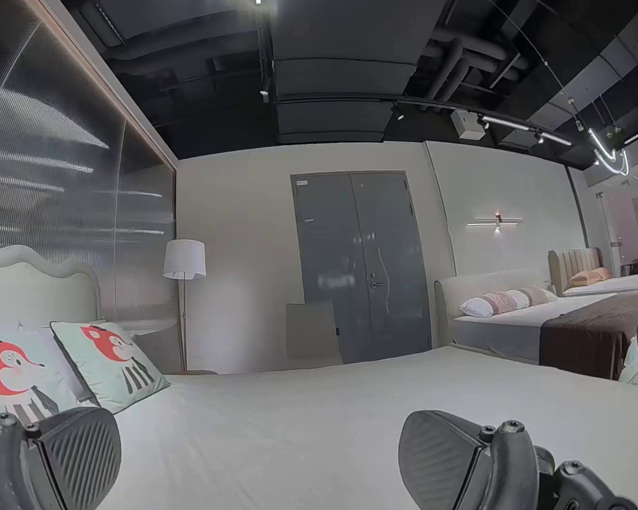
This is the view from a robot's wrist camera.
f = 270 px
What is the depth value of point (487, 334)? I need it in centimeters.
Looking through the camera, point (487, 334) is about 220 cm away.
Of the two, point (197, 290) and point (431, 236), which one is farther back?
Given point (197, 290) and point (431, 236), the farther one from the lens is point (431, 236).
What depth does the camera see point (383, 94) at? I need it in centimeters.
Along the camera's viewing axis, point (383, 94) is 254 cm out.
